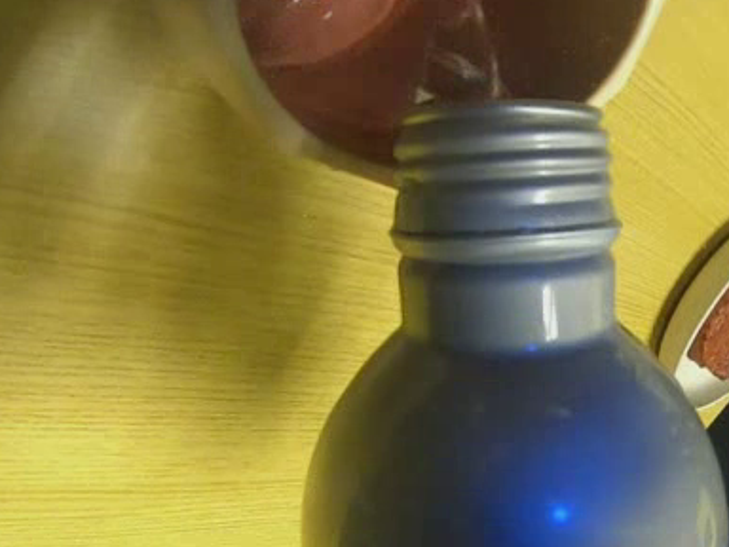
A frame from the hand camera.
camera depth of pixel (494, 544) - 6.2 cm
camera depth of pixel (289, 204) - 23.9 cm
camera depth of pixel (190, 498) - 28.7 cm
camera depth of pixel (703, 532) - 6.6 cm
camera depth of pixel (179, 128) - 20.5 cm
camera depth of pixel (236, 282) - 24.5 cm
